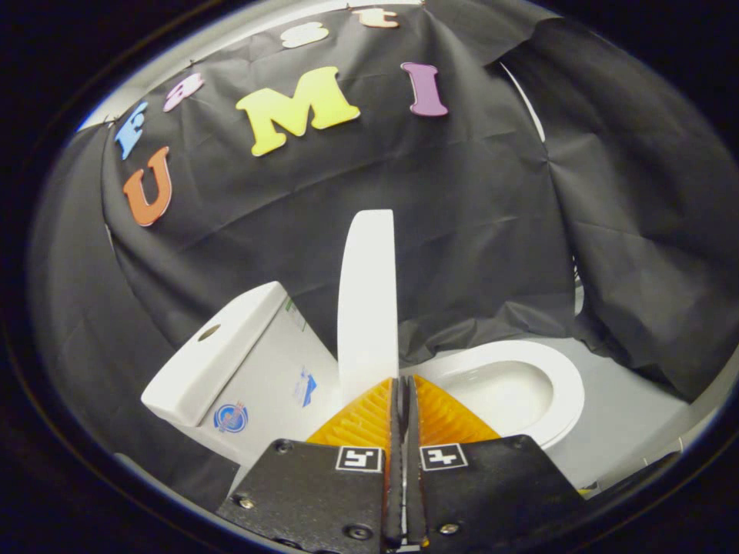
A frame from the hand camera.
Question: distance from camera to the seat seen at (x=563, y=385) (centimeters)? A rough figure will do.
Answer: 31 cm.

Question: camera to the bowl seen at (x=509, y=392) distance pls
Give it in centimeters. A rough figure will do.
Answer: Around 45 cm.

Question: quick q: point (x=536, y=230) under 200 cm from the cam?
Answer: Yes.

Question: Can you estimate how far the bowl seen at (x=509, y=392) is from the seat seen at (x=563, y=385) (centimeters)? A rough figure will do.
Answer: Roughly 16 cm.

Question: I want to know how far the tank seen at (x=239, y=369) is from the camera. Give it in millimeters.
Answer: 269 mm.

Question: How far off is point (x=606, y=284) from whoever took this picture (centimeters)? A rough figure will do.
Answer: The depth is 60 cm.

